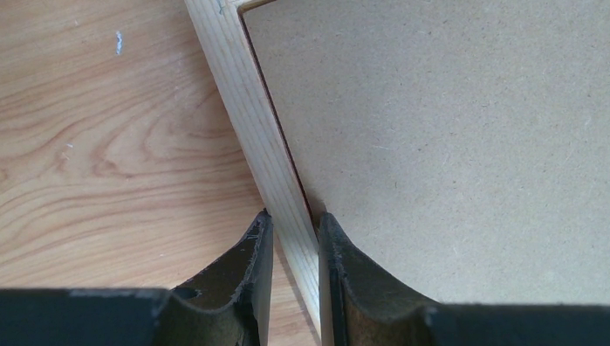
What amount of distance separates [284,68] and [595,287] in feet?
0.640

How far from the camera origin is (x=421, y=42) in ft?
0.436

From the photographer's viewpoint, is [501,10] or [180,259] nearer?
[501,10]

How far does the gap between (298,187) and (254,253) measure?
0.053 m

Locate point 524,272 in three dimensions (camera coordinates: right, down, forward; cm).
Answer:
(10.6, 4.8, 18.3)

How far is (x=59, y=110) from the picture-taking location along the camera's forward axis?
13.0cm

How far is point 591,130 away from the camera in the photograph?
155mm

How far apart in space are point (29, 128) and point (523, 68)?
0.180 meters

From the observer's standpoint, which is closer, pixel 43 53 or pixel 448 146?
pixel 43 53

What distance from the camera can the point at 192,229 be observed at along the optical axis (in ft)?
0.514

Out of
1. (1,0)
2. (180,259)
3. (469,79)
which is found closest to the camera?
(1,0)

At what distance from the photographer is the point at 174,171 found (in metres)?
0.145

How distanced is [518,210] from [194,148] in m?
0.141

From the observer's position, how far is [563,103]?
14.8 cm

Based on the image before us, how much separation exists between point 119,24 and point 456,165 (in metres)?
0.134

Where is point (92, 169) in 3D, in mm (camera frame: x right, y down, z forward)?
(-80, -1, 140)

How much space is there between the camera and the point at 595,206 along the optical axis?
172 millimetres

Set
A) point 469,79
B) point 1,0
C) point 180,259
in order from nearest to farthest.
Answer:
point 1,0 → point 469,79 → point 180,259

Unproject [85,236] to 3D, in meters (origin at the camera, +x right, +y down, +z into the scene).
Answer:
(-0.090, 0.026, 0.152)

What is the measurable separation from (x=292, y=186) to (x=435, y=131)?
0.059 m

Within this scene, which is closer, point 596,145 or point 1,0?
point 1,0

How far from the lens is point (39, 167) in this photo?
0.137 metres

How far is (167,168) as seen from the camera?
0.472 feet
